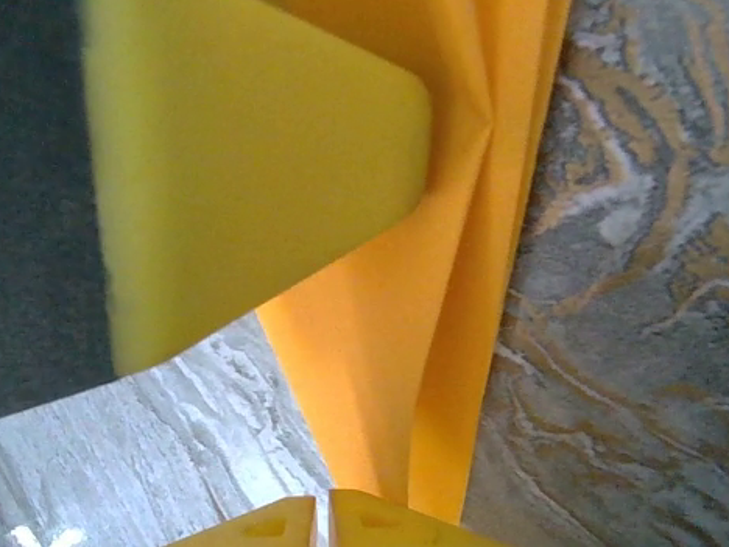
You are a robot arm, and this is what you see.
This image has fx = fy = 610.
0.032 meters — is the folded paper at (441, 307) closer than that to the camera?
no

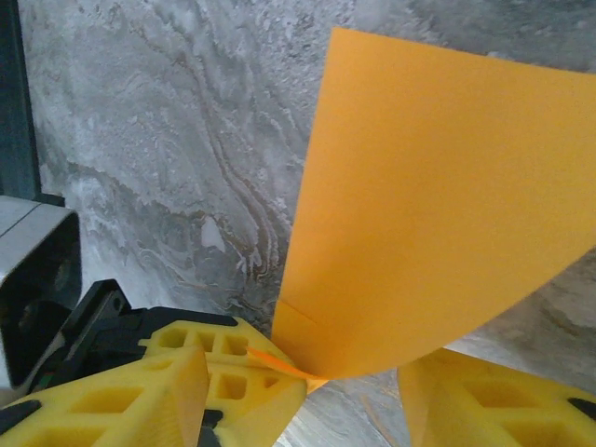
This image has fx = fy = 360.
0.06 meters — is the point at (242, 391) closer than that to the camera?
no

